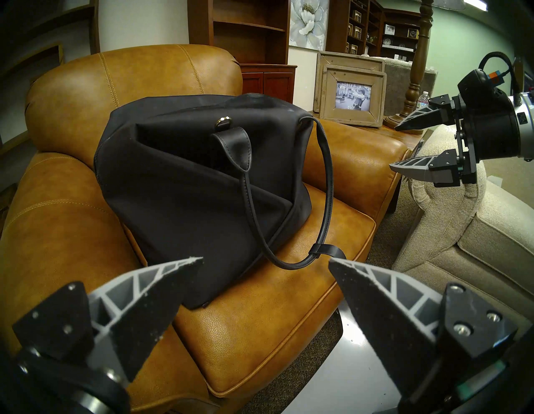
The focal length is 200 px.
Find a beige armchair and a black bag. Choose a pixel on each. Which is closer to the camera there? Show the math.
Beige armchair: pixel (447, 239), depth ≈ 64.2 cm
Black bag: pixel (180, 170), depth ≈ 21.0 cm
Depths: 21.0 < 64.2
Answer: black bag
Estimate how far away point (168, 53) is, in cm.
61.0
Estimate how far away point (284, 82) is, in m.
1.875
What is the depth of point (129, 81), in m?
0.528
